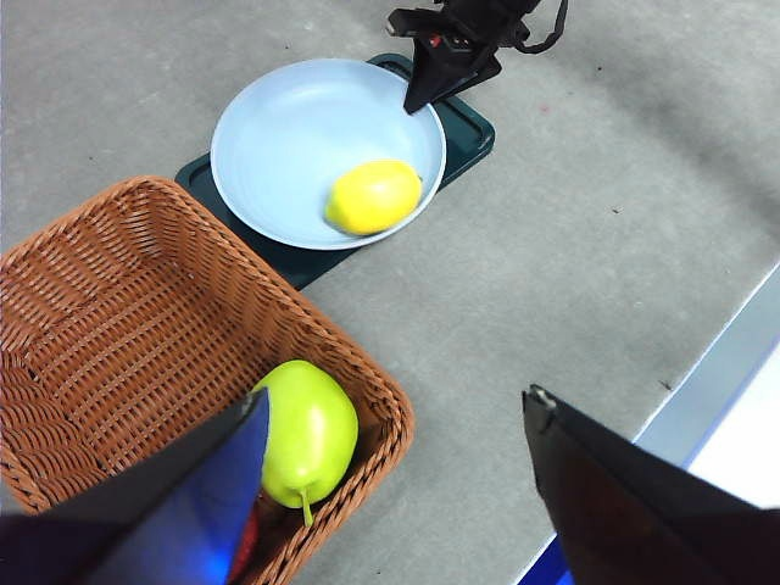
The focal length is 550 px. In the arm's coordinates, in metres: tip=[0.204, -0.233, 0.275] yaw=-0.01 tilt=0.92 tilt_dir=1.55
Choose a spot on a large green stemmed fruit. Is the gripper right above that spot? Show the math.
Large green stemmed fruit: pixel (306, 427)
Going straight down, the gripper lands at: (394, 555)
Gap right in the image ≈ -0.051 m
Gap up in the image ≈ 0.055 m
Image right, in the arm's axes = (cos(yaw), sin(yaw)) = (cos(-0.01), sin(-0.01)) = (1.000, -0.010)
Image up, in the arm's axes = (-sin(yaw), cos(yaw)) = (0.010, 1.000)
Move = gap right · image right + gap up · image up = -0.051 · (1.000, -0.010) + 0.055 · (0.010, 1.000) = (-0.050, 0.056) m
New position = tip + move = (0.204, -0.233) + (-0.050, 0.056) = (0.154, -0.177) m
Length of the move = √((-0.050)² + 0.056²) = 0.075 m
Lined up (within 0.02 m)? 0.075 ≥ 0.02, so no
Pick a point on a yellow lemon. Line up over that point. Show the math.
Yellow lemon: pixel (374, 196)
Going straight down, the gripper lands at: (394, 555)
Gap right in the image ≈ -0.016 m
Gap up in the image ≈ 0.243 m
Image right, in the arm's axes = (cos(yaw), sin(yaw)) = (cos(-0.01), sin(-0.01)) = (1.000, -0.010)
Image up, in the arm's axes = (-sin(yaw), cos(yaw)) = (0.010, 1.000)
Move = gap right · image right + gap up · image up = -0.016 · (1.000, -0.010) + 0.243 · (0.010, 1.000) = (-0.014, 0.243) m
New position = tip + move = (0.204, -0.233) + (-0.014, 0.243) = (0.190, 0.010) m
Length of the move = √((-0.014)² + 0.243²) = 0.243 m
Already lined up (within 0.02 m)? 0.243 ≥ 0.02, so no
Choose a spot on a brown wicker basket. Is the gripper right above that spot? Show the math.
Brown wicker basket: pixel (111, 330)
Going straight down, the gripper lands at: (394, 555)
Gap right in the image ≈ -0.213 m
Gap up in the image ≈ 0.151 m
Image right, in the arm's axes = (cos(yaw), sin(yaw)) = (cos(-0.01), sin(-0.01)) = (1.000, -0.010)
Image up, in the arm's axes = (-sin(yaw), cos(yaw)) = (0.010, 1.000)
Move = gap right · image right + gap up · image up = -0.213 · (1.000, -0.010) + 0.151 · (0.010, 1.000) = (-0.211, 0.153) m
New position = tip + move = (0.204, -0.233) + (-0.211, 0.153) = (-0.007, -0.080) m
Length of the move = √((-0.211)² + 0.153²) = 0.261 m
Lined up (within 0.02 m)? 0.261 ≥ 0.02, so no
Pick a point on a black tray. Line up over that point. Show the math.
Black tray: pixel (469, 135)
Going straight down, the gripper lands at: (394, 555)
Gap right in the image ≈ 0.071 m
Gap up in the image ≈ 0.365 m
Image right, in the arm's axes = (cos(yaw), sin(yaw)) = (cos(-0.01), sin(-0.01)) = (1.000, -0.010)
Image up, in the arm's axes = (-sin(yaw), cos(yaw)) = (0.010, 1.000)
Move = gap right · image right + gap up · image up = 0.071 · (1.000, -0.010) + 0.365 · (0.010, 1.000) = (0.075, 0.364) m
New position = tip + move = (0.204, -0.233) + (0.075, 0.364) = (0.279, 0.131) m
Length of the move = √(0.075² + 0.364²) = 0.372 m
Already lined up (within 0.02 m)? 0.372 ≥ 0.02, so no
